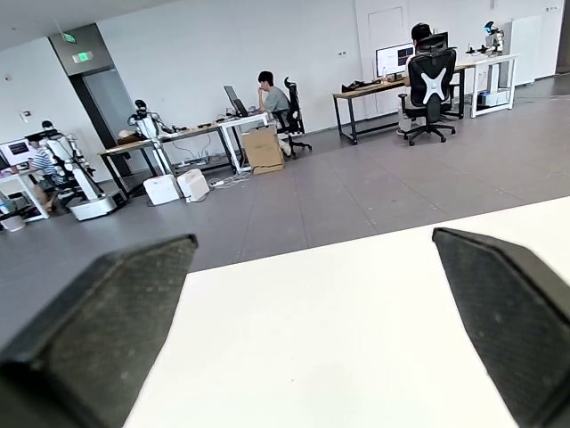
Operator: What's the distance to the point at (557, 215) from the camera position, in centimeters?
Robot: 42.7 cm
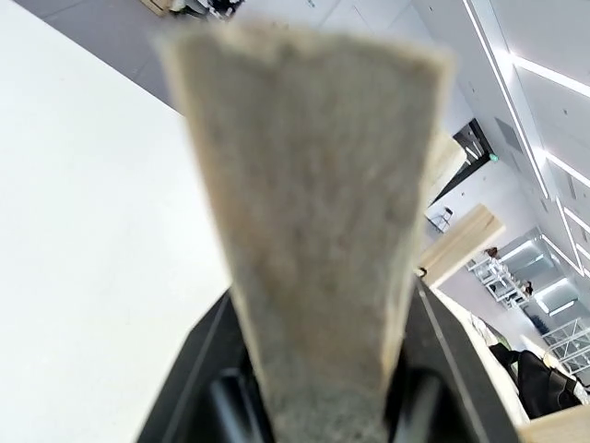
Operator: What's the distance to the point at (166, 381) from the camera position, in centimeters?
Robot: 5.6 cm
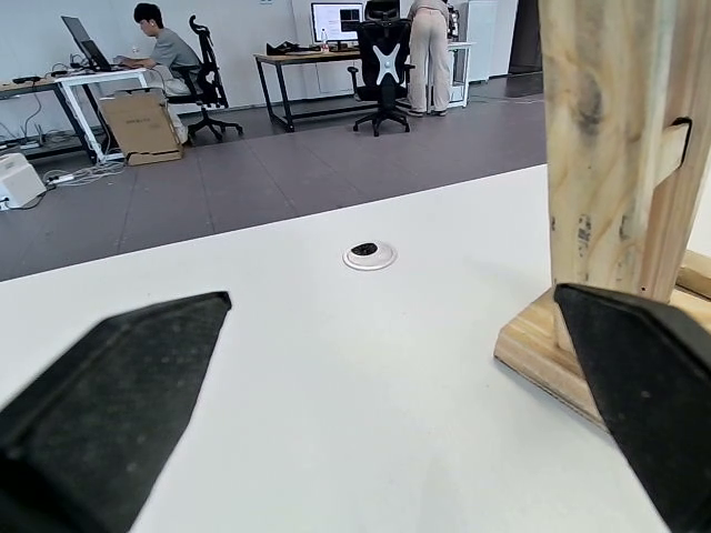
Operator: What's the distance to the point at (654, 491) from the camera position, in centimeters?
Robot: 6.4 cm
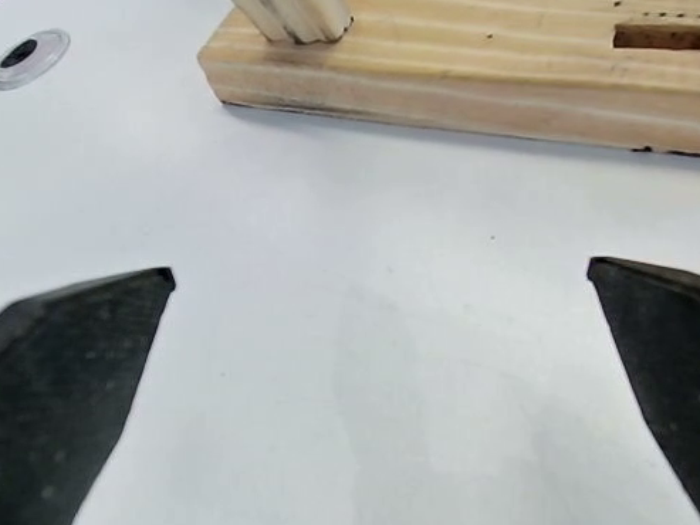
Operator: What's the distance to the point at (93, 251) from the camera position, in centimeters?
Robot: 21.4 cm
